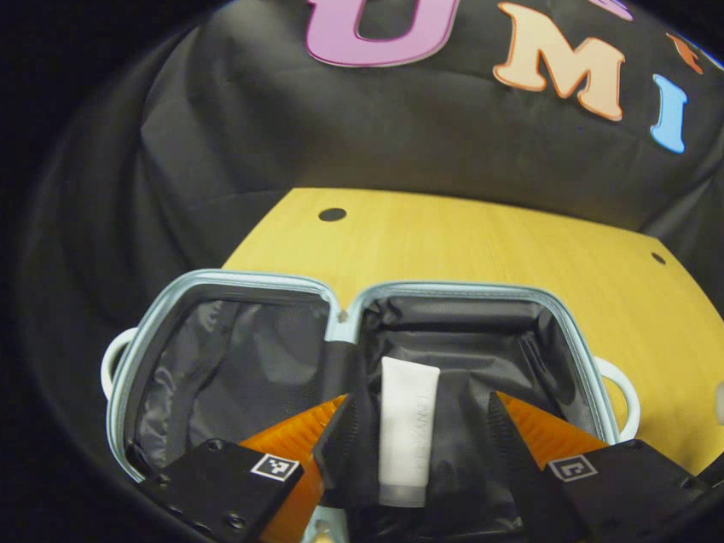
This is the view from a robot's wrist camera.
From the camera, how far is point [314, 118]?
475 mm
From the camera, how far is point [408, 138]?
489 mm
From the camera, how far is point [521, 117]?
395 mm
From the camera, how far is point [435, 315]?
263 mm
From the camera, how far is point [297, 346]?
243 mm
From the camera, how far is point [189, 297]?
288 mm
